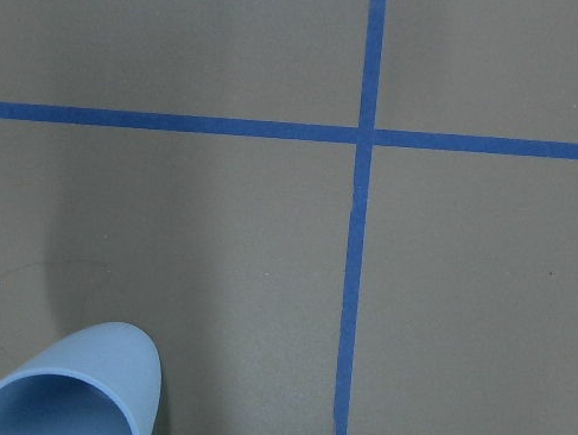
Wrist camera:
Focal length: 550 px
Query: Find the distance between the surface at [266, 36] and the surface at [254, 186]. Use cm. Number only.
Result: 9.1
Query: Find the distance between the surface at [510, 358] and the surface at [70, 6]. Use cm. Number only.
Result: 35.3
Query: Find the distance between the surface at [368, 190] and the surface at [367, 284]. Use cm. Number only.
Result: 6.0
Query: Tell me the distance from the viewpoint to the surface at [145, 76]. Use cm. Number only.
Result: 32.9
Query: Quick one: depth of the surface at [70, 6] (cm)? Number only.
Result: 32.2
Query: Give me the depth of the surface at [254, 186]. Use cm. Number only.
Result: 34.0
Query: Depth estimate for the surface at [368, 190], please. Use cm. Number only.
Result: 34.3
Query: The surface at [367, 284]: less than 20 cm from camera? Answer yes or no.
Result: No
